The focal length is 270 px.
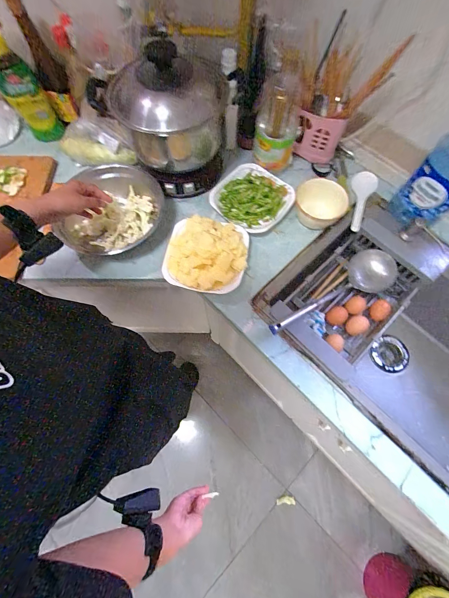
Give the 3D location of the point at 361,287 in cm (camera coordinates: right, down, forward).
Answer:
(34.6, -3.0, 67.5)

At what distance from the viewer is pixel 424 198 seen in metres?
0.599

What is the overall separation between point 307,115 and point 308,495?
4.650 ft

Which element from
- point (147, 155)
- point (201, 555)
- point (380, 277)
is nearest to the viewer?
point (147, 155)

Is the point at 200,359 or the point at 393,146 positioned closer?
the point at 393,146

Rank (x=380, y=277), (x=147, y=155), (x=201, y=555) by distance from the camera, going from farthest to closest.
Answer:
(x=201, y=555) → (x=380, y=277) → (x=147, y=155)

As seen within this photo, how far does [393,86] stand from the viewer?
565mm

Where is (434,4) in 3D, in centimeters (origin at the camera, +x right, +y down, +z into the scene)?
(42.4, -59.6, 53.8)

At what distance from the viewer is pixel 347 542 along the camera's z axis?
1076 millimetres

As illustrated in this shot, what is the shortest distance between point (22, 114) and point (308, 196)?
0.787m

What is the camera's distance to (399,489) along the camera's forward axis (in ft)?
1.560

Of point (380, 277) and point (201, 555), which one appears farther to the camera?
point (201, 555)

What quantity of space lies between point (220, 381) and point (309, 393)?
79.2 centimetres

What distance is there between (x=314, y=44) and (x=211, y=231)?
519 millimetres

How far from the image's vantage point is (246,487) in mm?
1143

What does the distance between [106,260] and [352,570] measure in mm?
1432

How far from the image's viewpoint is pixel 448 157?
0.554 m

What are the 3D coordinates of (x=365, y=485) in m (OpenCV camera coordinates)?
(0.497, 0.659, 0.945)

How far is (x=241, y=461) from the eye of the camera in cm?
119.2

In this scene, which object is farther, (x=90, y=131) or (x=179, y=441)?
(x=179, y=441)

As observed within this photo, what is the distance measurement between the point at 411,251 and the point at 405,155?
11.19 inches

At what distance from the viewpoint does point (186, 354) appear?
4.174 feet

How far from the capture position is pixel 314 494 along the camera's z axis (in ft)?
3.822
